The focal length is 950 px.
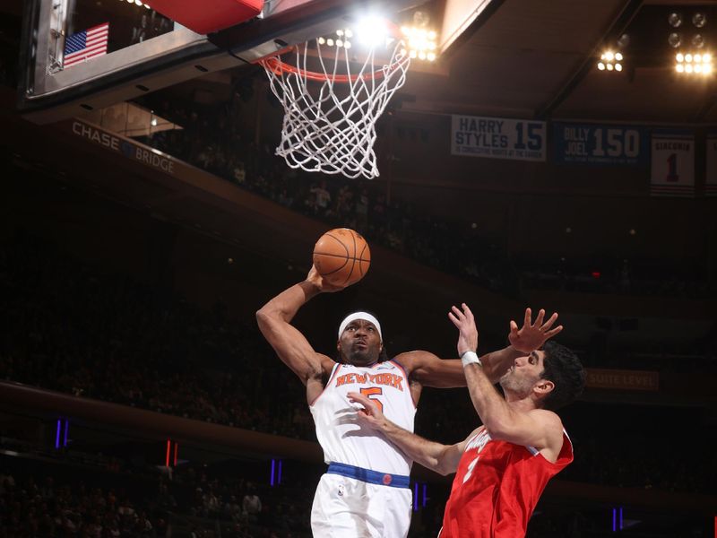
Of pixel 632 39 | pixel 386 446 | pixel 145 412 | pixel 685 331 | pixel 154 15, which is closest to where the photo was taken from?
pixel 386 446

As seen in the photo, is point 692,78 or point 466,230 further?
point 466,230

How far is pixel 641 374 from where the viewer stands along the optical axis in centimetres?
2442

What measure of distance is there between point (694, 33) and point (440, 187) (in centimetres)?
884

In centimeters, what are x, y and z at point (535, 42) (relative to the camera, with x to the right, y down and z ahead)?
(357, -456, 1909)

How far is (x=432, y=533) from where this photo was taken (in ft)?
66.9

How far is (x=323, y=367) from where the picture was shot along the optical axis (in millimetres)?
5527

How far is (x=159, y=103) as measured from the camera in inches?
728

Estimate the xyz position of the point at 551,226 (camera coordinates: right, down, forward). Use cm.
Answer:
(564, -124, 2767)

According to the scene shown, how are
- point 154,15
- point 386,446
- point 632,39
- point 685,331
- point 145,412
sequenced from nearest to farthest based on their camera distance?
point 386,446, point 154,15, point 145,412, point 632,39, point 685,331

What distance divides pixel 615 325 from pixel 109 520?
54.1 ft

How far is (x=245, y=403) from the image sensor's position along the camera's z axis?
18.6 meters

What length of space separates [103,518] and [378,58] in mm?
7414

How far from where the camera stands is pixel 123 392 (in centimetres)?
1566

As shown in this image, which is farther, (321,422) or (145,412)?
(145,412)

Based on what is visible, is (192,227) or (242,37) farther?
(192,227)

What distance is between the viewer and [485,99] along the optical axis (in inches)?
902

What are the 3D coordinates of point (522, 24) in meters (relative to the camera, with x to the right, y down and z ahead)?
(3.18, -4.72, 18.28)

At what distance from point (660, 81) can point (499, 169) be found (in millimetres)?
5471

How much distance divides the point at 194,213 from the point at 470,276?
772 centimetres

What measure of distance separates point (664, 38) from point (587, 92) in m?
3.05

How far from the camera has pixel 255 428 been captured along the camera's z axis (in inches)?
707

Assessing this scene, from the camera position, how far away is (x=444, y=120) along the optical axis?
25203 millimetres
